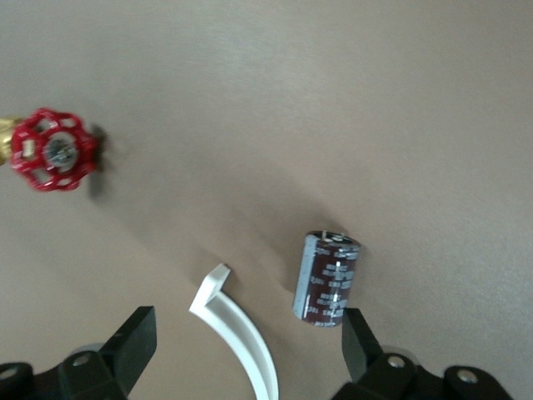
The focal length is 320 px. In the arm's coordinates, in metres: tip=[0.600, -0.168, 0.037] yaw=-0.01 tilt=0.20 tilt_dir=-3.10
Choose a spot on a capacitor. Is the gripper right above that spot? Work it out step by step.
Capacitor: pixel (330, 253)
Where the gripper would land: (267, 293)
Offset right in the picture: about 0.041 m
Offset up in the picture: about 0.034 m
Picture right, in the arm's axes = (cos(yaw), sin(yaw)) = (cos(-0.01), sin(-0.01)) = (1.000, -0.010)
Picture up, in the arm's axes = (-sin(yaw), cos(yaw)) = (0.010, 1.000)
Move = offset right * picture right + offset up * picture up = 0.041 * (1.000, -0.010) + 0.034 * (0.010, 1.000) = (0.041, 0.034) m
Goal = tip + move = (0.600, -0.168) + (0.041, 0.034) = (0.641, -0.134) m
Length of the move = sqrt(0.041^2 + 0.034^2) = 0.053 m
Lined up (within 0.02 m)? 0.053 >= 0.02, so no
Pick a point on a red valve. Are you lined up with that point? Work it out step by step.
Red valve: pixel (52, 147)
Where the gripper would land: (267, 293)
Offset right in the picture: about -0.118 m
Offset up in the picture: about 0.094 m
Picture right, in the arm's axes = (cos(yaw), sin(yaw)) = (cos(-0.01), sin(-0.01)) = (1.000, -0.010)
Picture up, in the arm's axes = (-sin(yaw), cos(yaw)) = (0.010, 1.000)
Move = offset right * picture right + offset up * picture up = -0.118 * (1.000, -0.010) + 0.094 * (0.010, 1.000) = (-0.117, 0.095) m
Goal = tip + move = (0.600, -0.168) + (-0.117, 0.095) = (0.483, -0.073) m
Length of the move = sqrt((-0.117)^2 + 0.095^2) = 0.151 m
Lined up (within 0.02 m)? 0.151 >= 0.02, so no
